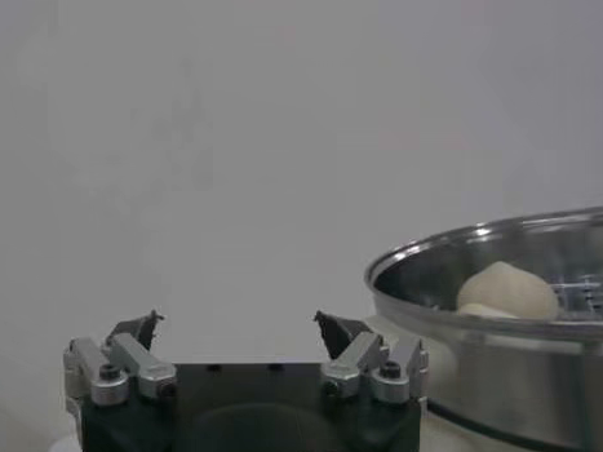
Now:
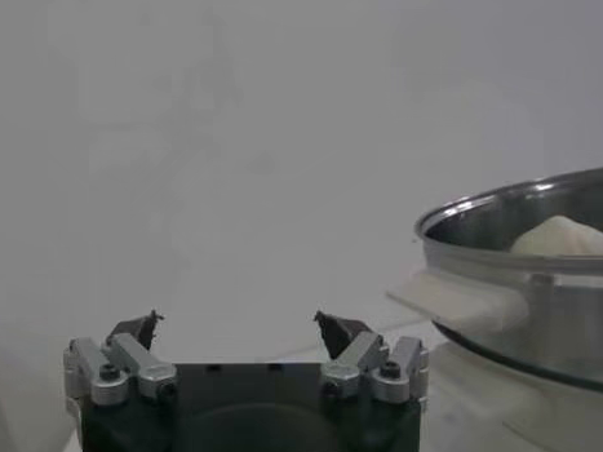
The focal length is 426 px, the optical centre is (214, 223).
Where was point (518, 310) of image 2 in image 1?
[450, 366]
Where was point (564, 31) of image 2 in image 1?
[515, 76]
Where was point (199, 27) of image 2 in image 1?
[170, 65]
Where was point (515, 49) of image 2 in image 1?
[471, 91]
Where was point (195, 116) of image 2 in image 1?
[166, 151]
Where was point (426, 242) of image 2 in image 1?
[375, 293]
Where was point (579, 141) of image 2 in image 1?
[531, 178]
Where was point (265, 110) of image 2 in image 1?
[234, 145]
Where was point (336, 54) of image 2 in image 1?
[302, 93]
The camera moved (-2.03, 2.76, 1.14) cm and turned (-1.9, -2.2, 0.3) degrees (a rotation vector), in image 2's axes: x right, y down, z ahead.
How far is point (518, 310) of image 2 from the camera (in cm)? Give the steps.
In image 1: (450, 366)
Lens distortion: small
Without the rotation = (450, 366) rotated by (1.9, 2.2, -0.3) degrees = (470, 352)
Shift in x = 470 - 518 = -48 px
Pixels from centre = 470 - 214 = 256 px
Depth = (focal length · move right - pixels from centre · move ahead) / shift = (426 · (-2.03) - 256 · 1.14) / (-48) = (-864.78 - 291.84) / (-48) = -1156.62 / (-48) = 24.1 cm
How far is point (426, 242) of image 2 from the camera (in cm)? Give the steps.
In image 1: (375, 293)
Lens distortion: small
Without the rotation = (375, 293) rotated by (1.9, 2.2, -0.3) degrees = (393, 279)
Shift in y = 279 - 242 = 37 px
Pixels from centre = 279 - 223 = 56 px
Depth = (focal length · move down - pixels from centre · move ahead) / shift = (426 · 2.76 - 56 · 1.14) / 37 = (1175.76 - 63.84) / 37 = 1111.92 / 37 = 30.1 cm
